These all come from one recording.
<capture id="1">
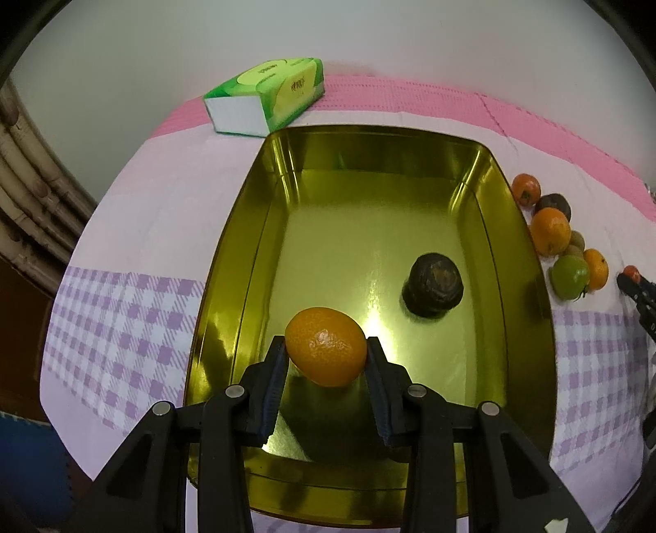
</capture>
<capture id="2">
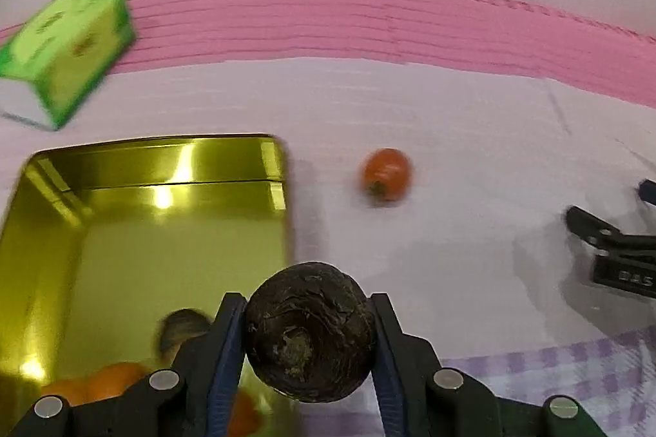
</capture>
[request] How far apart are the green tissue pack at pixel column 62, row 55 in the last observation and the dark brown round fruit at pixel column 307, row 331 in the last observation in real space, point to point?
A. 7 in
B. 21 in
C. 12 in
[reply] C.
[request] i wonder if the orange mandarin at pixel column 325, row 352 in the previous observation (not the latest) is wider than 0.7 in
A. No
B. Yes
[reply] B.
